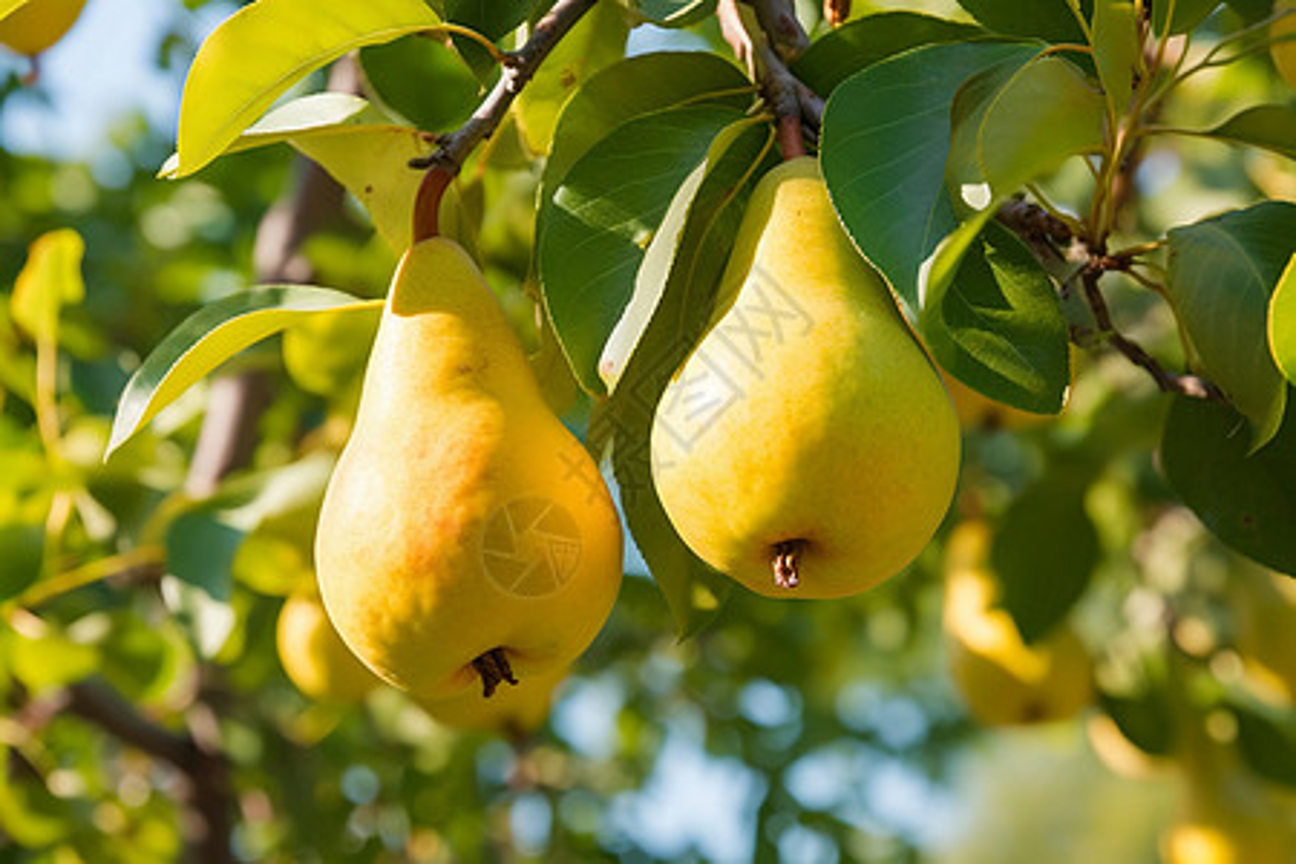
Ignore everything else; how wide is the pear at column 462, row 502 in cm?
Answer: 5.9 centimeters
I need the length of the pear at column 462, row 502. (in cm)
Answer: 9.6 centimeters
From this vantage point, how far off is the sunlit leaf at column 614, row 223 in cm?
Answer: 51.8 centimeters
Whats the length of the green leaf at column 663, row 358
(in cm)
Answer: 11.7 centimeters
